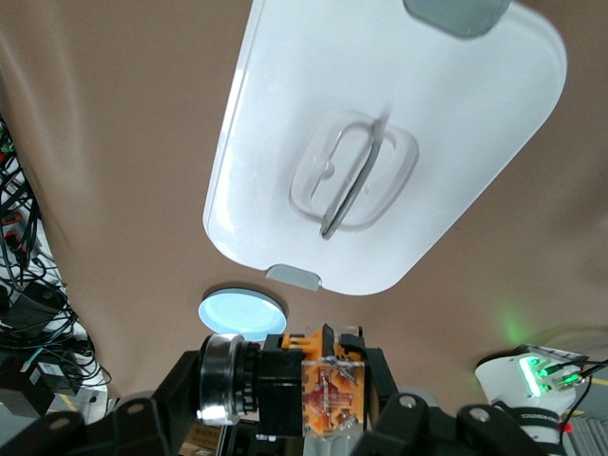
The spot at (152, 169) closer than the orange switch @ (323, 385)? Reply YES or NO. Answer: NO
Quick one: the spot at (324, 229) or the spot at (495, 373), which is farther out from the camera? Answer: the spot at (495, 373)
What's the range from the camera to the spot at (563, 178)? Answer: 494 millimeters
